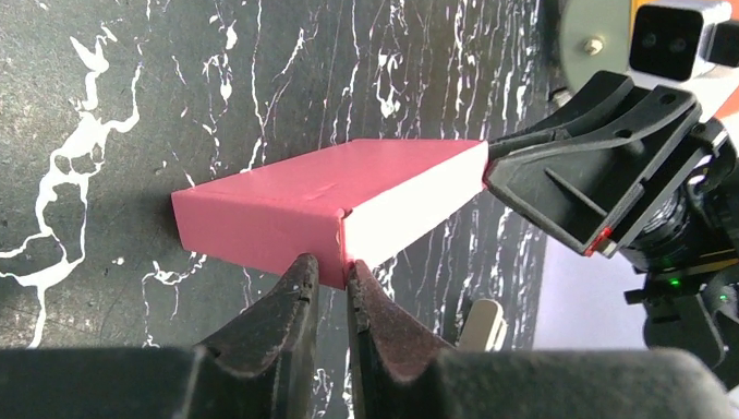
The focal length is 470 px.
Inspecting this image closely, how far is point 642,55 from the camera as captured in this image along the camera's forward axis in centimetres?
30.2

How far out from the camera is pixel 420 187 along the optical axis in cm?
17.8

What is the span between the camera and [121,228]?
0.16 metres

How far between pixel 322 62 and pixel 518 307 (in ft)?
1.64

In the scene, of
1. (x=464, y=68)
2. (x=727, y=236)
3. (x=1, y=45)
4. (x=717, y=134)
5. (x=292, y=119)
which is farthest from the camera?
(x=464, y=68)

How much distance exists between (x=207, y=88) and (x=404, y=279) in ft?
0.71

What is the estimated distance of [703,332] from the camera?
0.31 meters

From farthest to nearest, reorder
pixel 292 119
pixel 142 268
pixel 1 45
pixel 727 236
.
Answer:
pixel 727 236, pixel 292 119, pixel 142 268, pixel 1 45

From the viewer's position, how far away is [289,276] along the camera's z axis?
12.2 centimetres

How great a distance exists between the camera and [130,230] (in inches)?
6.50

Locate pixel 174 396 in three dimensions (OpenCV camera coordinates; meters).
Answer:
(-0.013, 0.013, 0.031)

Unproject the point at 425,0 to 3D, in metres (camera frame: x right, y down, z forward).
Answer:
(0.040, -0.149, 0.340)

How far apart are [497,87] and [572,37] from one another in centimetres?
19.5

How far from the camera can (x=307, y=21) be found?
0.771 ft

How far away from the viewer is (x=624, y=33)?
576 millimetres

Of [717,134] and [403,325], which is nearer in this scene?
[403,325]

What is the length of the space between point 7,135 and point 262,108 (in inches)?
4.16

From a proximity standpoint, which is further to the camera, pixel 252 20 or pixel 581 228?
pixel 581 228

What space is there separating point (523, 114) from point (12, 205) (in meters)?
0.54

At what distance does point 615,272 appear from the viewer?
729 mm

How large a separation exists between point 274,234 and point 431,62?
24.7cm

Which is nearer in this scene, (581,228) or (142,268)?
(142,268)

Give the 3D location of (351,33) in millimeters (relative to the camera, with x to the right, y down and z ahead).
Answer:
(-11, -100, 268)
